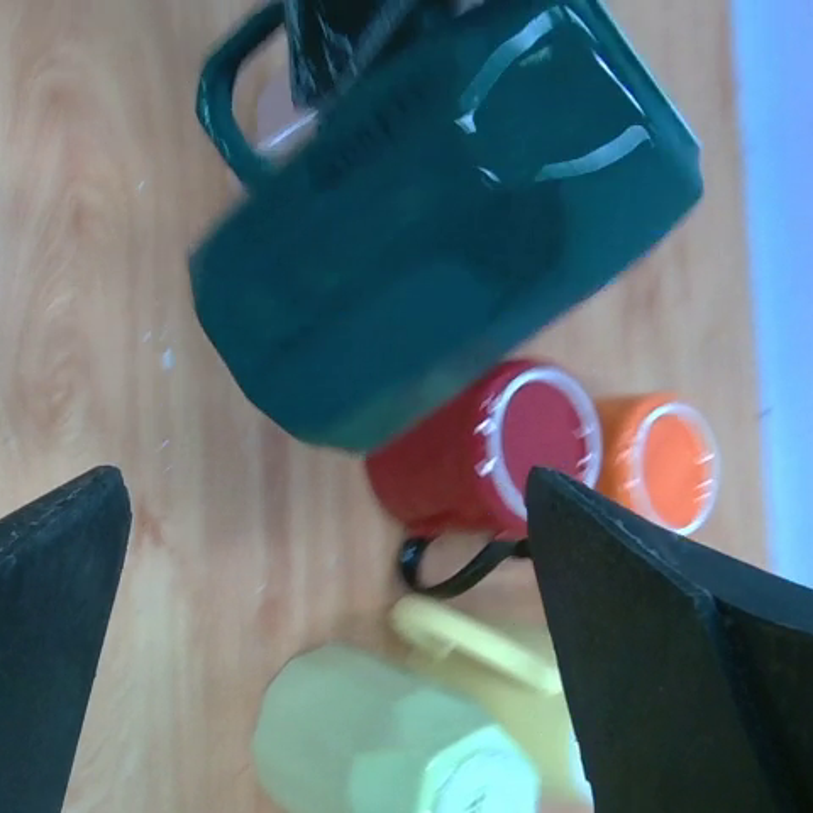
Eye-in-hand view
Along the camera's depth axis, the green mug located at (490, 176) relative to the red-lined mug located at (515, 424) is closer.
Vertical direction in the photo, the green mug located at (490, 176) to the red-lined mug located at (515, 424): down.
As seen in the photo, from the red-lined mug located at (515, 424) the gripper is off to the left.
